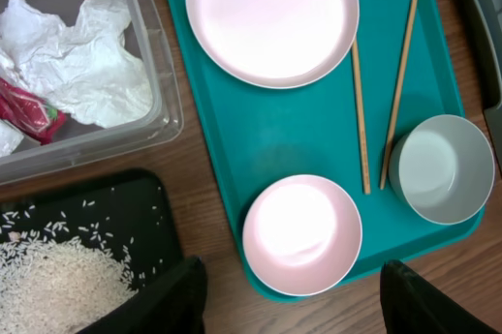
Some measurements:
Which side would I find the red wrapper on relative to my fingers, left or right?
left

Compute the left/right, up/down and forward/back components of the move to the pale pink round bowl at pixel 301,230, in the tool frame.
right: 0.007m, then down: 0.154m, then forward: 0.212m

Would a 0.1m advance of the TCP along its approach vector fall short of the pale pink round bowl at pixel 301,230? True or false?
true

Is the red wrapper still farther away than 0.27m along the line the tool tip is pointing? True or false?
false

